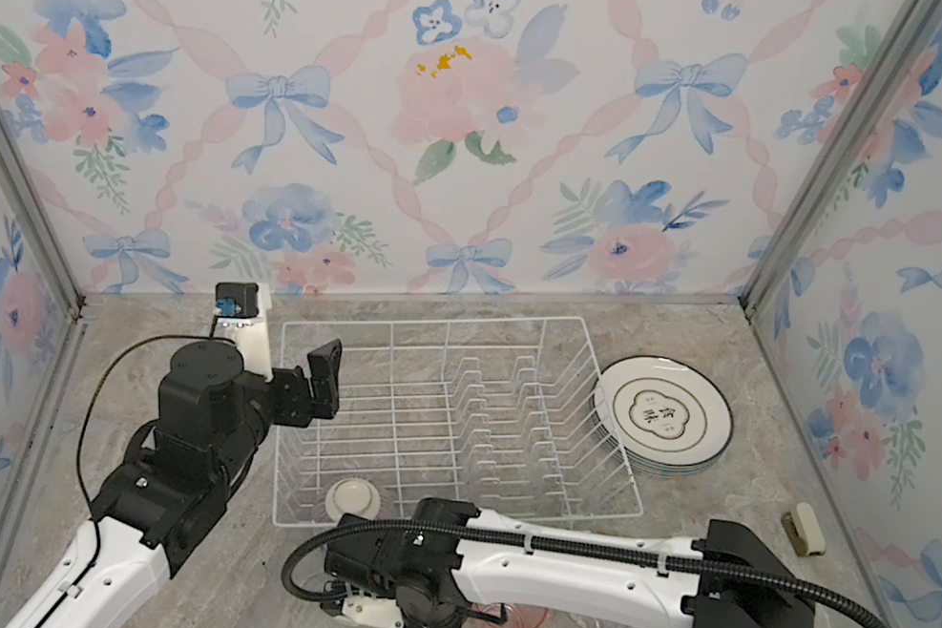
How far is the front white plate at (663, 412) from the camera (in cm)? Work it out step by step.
Physical size ≈ 19.4 cm
Edges: (597, 412), (729, 412)
Apparent size = 729 - 597 = 132 px
Focal length ≈ 710 px
Depth = focal length × physical size / apparent size = 710 × 19.4 / 132 = 104.3 cm
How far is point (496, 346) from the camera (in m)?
1.17
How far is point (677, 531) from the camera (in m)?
0.96
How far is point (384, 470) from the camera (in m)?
1.02
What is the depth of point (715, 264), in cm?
121.9
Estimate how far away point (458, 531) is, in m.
0.58
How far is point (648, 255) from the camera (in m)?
1.20
